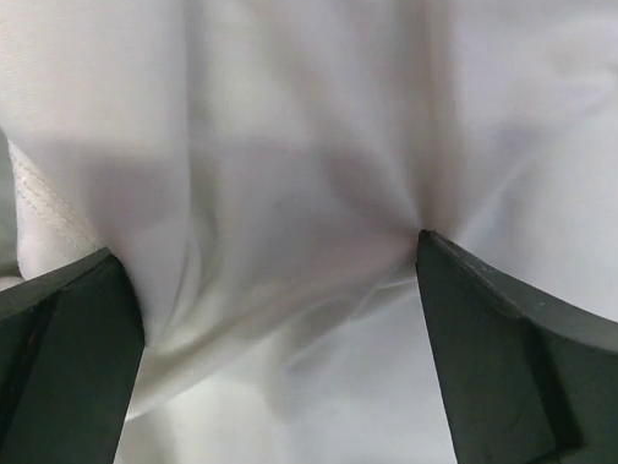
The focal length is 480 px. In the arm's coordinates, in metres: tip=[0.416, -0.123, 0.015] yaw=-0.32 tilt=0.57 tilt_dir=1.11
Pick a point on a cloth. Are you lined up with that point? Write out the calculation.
Cloth: at (244, 83)
Going straight down, the gripper lands at: (290, 238)
Error right in the image ≈ -0.013 m
Error up in the image ≈ 0.047 m
Image right, in the arm's axes = (cos(yaw), sin(yaw)) = (cos(-0.32), sin(-0.32)) = (0.949, -0.315)
Image up, in the arm's axes = (-sin(yaw), cos(yaw)) = (0.315, 0.949)
Move = error right × image right + error up × image up = -0.013 × (0.949, -0.315) + 0.047 × (0.315, 0.949) = (0.002, 0.049) m
New position = tip + move = (0.416, -0.123) + (0.002, 0.049) = (0.418, -0.074) m
Length of the move = √(0.002² + 0.049²) = 0.049 m
Lined up (within 0.02 m)? 0.049 ≥ 0.02, so no
